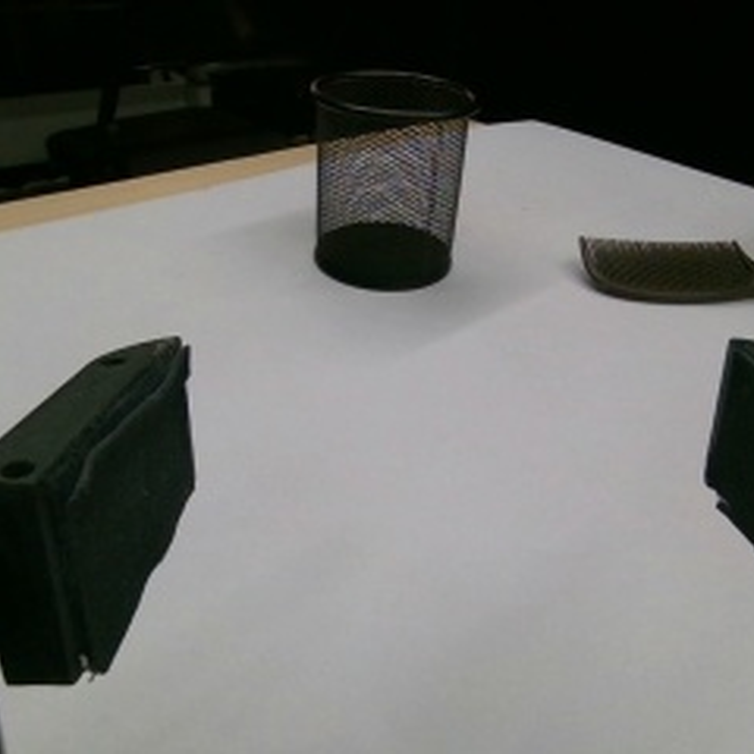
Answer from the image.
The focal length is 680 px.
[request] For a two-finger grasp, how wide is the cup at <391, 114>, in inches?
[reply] About 3.0in across.
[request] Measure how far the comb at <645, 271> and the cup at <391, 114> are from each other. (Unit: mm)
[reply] I get 185mm.
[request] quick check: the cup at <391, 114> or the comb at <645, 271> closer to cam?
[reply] Closer: the cup
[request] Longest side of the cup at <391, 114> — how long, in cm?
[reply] Roughly 12.6cm.
